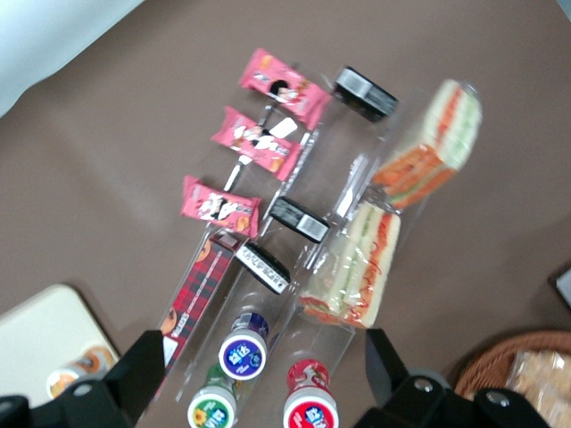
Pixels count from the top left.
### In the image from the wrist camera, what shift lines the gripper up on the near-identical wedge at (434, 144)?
You'd go 14.7 cm to the right and 9.8 cm up.

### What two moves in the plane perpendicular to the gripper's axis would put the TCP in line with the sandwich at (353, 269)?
To center the sandwich at (353, 269) on the tool axis, the gripper moves 7.1 cm to the right and 2.2 cm down.

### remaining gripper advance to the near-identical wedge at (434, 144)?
18.6 cm along the approach axis.

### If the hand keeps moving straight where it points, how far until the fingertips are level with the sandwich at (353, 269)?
I'd say 17.5 cm.

